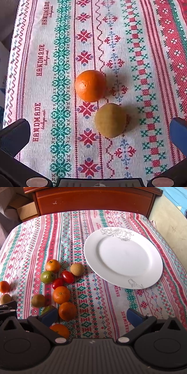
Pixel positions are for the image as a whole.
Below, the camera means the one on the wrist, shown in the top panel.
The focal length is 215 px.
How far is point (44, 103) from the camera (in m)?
0.216
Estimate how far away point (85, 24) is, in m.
0.258
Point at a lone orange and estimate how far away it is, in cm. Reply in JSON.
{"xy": [90, 86], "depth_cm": 19.3}
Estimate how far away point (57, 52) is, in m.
0.246
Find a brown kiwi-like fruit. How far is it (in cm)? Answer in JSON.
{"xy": [110, 120], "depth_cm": 17.7}
